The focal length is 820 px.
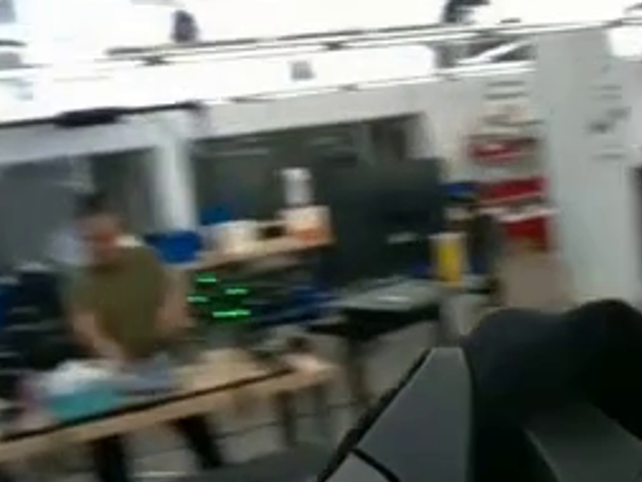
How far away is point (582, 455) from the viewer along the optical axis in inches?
2.85

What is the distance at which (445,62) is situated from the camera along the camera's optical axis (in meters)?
4.723

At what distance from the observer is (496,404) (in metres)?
0.089

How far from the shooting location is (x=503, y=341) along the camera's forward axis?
0.101m

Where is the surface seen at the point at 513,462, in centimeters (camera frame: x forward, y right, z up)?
(8.4, 2.0, -2.3)

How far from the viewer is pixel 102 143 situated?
4.865m

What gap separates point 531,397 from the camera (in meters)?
0.088

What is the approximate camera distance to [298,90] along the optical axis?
4.786 meters

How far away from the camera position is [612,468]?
7.0cm

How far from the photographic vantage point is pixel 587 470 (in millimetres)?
70
